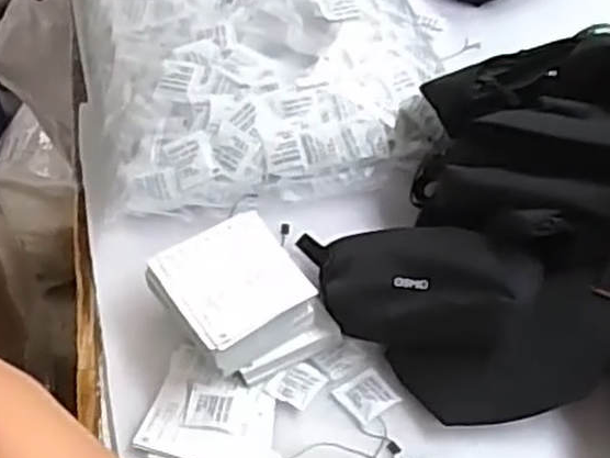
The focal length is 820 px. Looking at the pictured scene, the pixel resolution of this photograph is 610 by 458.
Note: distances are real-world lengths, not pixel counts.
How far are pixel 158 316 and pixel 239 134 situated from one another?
0.18m

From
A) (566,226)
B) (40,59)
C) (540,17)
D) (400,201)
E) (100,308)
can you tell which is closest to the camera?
(566,226)

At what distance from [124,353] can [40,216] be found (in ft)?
2.75

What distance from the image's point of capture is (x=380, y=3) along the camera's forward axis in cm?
86.3

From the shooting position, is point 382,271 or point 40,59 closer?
point 382,271

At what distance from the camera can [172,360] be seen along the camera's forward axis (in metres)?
0.67

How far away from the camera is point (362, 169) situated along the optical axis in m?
0.78

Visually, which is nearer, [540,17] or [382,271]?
[382,271]

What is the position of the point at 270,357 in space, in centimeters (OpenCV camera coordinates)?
(-2.8, 10.4, 65.4)

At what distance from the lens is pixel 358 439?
2.065ft

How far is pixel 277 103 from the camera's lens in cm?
75.9

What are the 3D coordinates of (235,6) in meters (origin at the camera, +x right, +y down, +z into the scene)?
(-0.068, -0.215, 0.817)

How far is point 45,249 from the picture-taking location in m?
1.47

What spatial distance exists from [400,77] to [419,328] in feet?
0.93

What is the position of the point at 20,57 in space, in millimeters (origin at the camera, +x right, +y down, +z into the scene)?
(-483, -287, 1417)

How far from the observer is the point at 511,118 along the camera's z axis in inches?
27.56

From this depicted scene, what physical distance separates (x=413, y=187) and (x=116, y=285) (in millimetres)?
286

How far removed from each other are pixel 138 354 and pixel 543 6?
0.69 m

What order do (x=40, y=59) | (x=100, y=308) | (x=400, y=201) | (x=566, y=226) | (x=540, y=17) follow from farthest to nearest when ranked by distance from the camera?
(x=40, y=59), (x=540, y=17), (x=400, y=201), (x=100, y=308), (x=566, y=226)

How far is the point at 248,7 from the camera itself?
32.28 inches

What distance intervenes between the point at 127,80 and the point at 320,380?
1.133 ft

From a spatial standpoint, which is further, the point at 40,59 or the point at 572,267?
the point at 40,59

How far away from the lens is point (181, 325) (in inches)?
26.86
